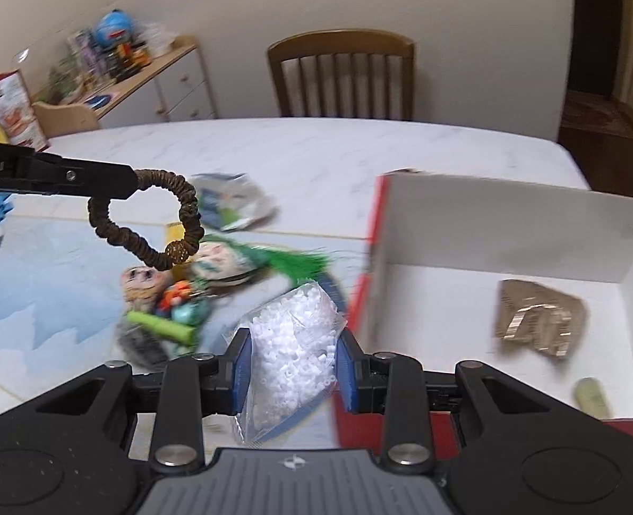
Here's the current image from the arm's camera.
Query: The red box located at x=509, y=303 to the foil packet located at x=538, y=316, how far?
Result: 37 millimeters
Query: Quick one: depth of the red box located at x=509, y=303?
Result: 326 millimeters
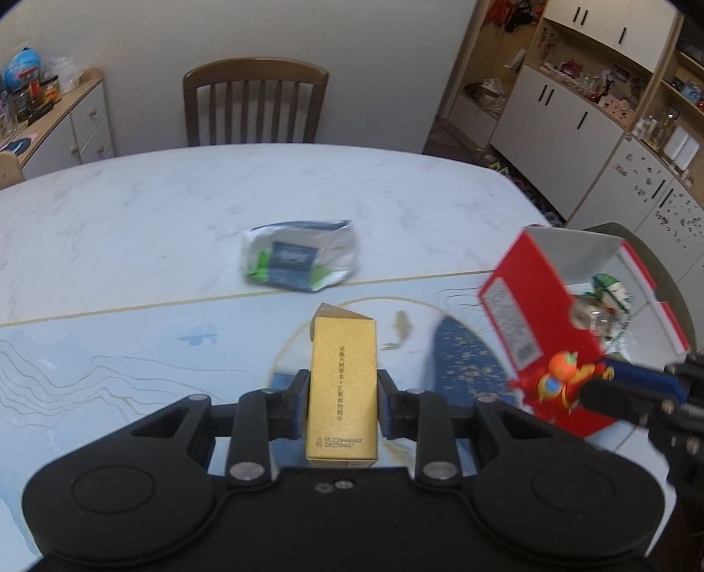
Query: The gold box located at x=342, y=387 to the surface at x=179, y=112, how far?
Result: 1166 millimeters
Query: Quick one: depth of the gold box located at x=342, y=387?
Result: 139 millimeters
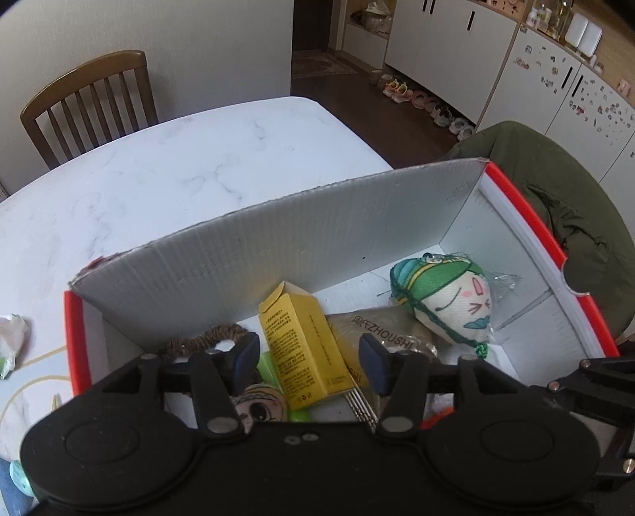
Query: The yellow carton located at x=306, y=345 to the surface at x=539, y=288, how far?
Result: 171 millimeters
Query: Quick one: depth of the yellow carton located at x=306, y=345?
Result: 173 millimeters
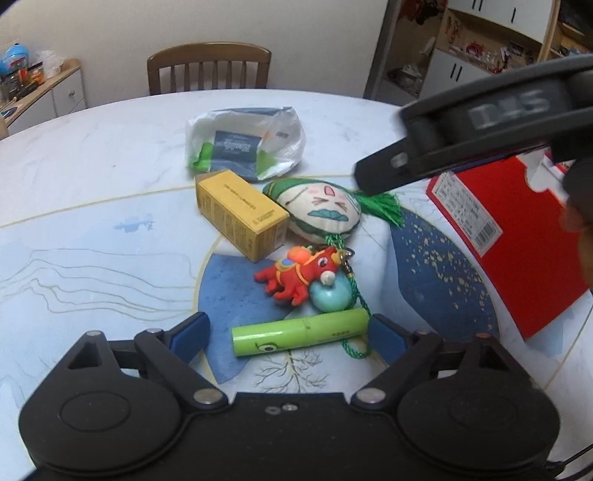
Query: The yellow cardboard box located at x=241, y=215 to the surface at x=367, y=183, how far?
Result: 101 millimeters
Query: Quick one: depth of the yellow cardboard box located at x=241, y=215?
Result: 178 millimeters
